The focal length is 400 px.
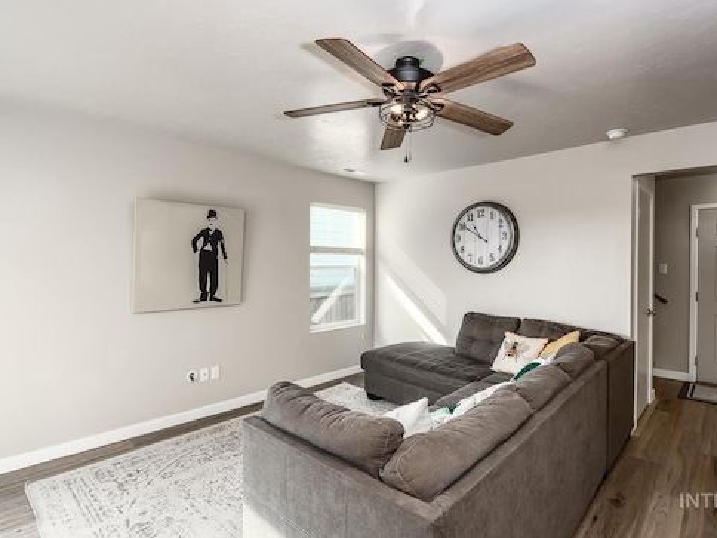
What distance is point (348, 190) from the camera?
5012 millimetres

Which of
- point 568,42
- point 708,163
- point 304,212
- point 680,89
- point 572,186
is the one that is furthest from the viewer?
point 304,212

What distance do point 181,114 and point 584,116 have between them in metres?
2.88

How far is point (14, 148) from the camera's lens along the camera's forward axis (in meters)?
2.86

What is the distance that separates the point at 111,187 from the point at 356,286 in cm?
291

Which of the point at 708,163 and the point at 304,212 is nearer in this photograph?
the point at 708,163

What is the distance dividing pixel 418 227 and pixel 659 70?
9.69ft

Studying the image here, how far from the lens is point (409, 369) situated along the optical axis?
3.64m

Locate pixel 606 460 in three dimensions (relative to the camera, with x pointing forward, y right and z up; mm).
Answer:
(2550, 1628, -1248)

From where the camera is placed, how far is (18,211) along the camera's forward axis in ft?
9.47

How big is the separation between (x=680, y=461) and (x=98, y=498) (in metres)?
3.85

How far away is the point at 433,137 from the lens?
3.27 m

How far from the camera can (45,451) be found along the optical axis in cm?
301

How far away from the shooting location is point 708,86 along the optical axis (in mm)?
2234

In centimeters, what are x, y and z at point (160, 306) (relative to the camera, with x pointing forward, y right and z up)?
(345, -164, -31)

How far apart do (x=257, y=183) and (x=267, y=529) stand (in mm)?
3196

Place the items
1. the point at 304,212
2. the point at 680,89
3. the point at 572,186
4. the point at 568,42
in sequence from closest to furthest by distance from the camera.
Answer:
1. the point at 568,42
2. the point at 680,89
3. the point at 572,186
4. the point at 304,212

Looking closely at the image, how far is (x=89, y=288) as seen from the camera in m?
3.17

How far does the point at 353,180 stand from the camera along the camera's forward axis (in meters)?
5.05

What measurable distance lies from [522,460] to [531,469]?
109 mm

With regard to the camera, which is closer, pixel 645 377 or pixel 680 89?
pixel 680 89

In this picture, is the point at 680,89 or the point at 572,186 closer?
the point at 680,89

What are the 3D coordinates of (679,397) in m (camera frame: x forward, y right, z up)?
(3.93, 3.28, -1.31)
